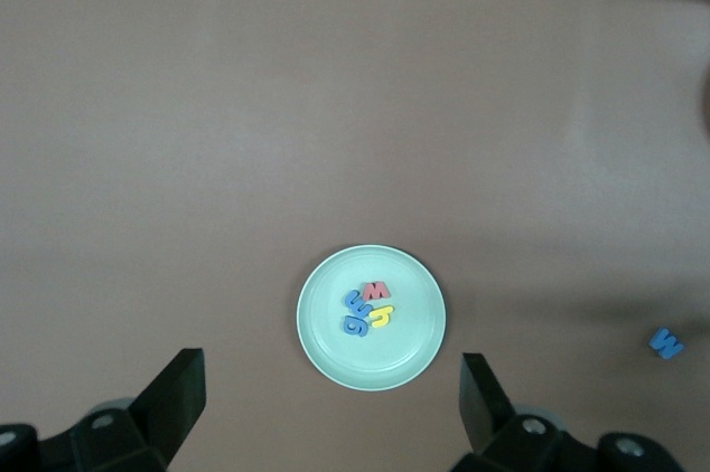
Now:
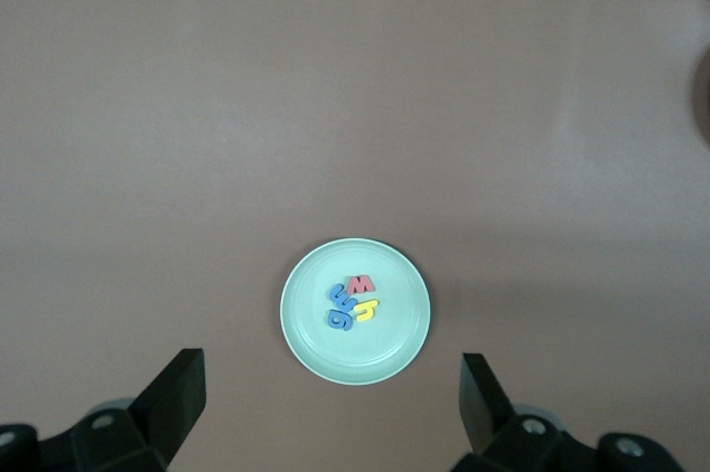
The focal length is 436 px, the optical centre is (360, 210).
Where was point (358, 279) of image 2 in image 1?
[374, 285]
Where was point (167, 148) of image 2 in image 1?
[185, 156]
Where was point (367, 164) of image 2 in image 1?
[383, 172]
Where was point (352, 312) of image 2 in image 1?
[367, 318]
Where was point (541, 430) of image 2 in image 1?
on the gripper
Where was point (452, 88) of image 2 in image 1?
[466, 97]
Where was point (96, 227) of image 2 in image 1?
[115, 234]
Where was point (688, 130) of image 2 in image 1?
[699, 137]
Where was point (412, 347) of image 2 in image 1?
[427, 353]
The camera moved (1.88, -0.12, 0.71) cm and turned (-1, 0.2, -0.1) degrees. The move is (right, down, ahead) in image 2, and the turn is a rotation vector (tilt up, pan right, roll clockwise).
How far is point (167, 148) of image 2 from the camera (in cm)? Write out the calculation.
Match in image 1: (185, 156)
Lens distortion: small
With the camera's turn undone = (185, 156) rotated by (1, -0.2, 0.1) degrees = (183, 148)
Shift in x = 183 - 167 = 16 px
Pixels from centre = 183 - 360 = -177 px
Depth = (focal length * move right - pixels from centre * move ahead) / shift = (436 * 1.88 - (-177) * 0.71) / 16 = (819.68 - (-125.67)) / 16 = 945.35 / 16 = 59.1 cm
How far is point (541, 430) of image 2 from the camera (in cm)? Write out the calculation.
Match in image 1: it moves with the camera, so can't triangulate
Depth ~ 10.3 cm
